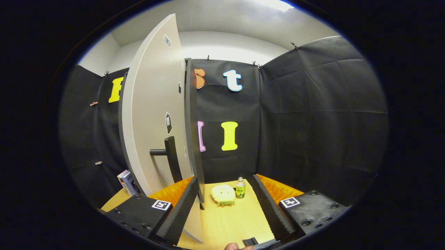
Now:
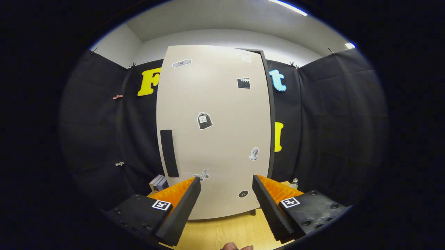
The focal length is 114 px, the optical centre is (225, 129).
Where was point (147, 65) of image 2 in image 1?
[118, 73]
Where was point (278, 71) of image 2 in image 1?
[235, 71]
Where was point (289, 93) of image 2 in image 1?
[246, 92]
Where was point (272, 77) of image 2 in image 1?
[227, 78]
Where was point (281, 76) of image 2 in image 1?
[238, 76]
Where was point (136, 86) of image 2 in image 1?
[108, 93]
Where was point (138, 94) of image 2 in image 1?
[109, 101]
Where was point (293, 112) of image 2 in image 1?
[250, 111]
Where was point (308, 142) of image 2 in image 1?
[267, 140]
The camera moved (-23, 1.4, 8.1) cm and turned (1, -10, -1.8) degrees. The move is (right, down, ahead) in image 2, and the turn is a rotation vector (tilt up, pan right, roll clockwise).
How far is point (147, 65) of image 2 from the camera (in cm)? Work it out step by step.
Match in image 1: (118, 73)
Lens distortion: too large to triangulate
Estimated depth ≈ 71.8 cm
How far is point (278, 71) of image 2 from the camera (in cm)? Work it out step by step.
Match in image 1: (235, 71)
Lens distortion: too large to triangulate
Estimated depth ≈ 92.7 cm
